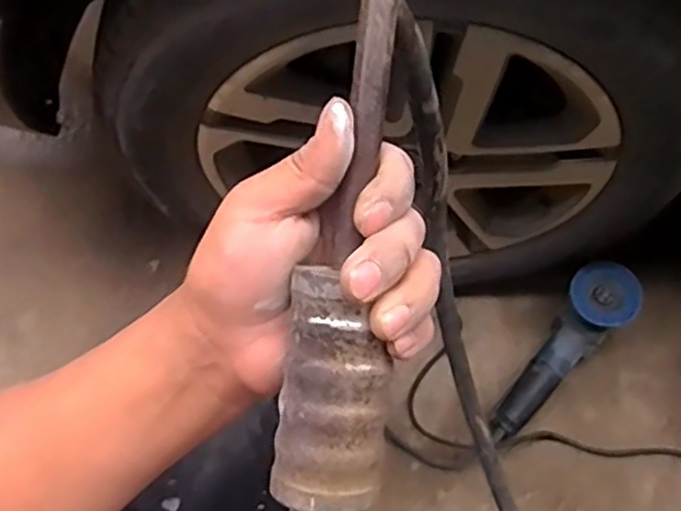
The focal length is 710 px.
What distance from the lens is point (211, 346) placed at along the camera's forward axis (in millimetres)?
328

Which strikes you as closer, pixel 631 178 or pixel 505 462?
pixel 631 178

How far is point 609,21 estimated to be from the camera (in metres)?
0.627

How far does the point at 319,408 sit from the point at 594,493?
899 millimetres

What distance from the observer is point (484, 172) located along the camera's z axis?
870 mm

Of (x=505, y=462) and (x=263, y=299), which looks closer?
(x=263, y=299)

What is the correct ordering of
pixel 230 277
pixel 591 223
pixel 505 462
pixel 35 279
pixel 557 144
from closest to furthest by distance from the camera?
pixel 230 277 → pixel 557 144 → pixel 591 223 → pixel 505 462 → pixel 35 279

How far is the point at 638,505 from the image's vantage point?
1053 millimetres

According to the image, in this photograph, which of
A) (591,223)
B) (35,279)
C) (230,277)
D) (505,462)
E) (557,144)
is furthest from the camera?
(35,279)

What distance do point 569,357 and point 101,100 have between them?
74.3 centimetres

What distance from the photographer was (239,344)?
0.325m

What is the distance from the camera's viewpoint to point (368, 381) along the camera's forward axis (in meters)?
0.303

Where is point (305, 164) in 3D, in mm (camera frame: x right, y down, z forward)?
(-15, -39, 307)

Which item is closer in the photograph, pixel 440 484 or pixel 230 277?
pixel 230 277

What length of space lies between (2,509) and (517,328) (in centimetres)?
93.0

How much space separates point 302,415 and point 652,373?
98.0 cm

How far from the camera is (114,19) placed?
26.47 inches

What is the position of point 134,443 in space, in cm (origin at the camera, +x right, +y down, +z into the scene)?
(-9.9, 9.1, 35.0)

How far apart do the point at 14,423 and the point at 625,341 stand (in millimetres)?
1018

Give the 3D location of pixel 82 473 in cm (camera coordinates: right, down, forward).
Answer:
(-12.5, 10.6, 35.4)

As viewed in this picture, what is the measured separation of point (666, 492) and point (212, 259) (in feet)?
3.274

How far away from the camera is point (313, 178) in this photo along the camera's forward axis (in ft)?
1.009

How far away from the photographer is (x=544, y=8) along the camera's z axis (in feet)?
2.002
